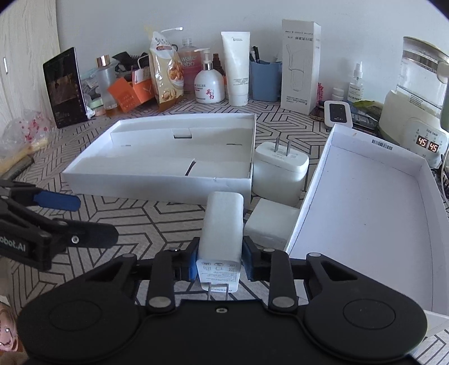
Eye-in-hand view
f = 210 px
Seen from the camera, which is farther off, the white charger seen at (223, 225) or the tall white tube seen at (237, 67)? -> tall white tube
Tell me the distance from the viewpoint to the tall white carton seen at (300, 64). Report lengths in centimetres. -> 35.6
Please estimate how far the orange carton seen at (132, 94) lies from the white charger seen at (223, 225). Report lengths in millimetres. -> 495
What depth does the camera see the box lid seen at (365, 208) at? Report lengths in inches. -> 8.2
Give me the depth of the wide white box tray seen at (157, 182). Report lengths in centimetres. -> 22.1
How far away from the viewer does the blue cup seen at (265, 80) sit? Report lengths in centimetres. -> 45.2
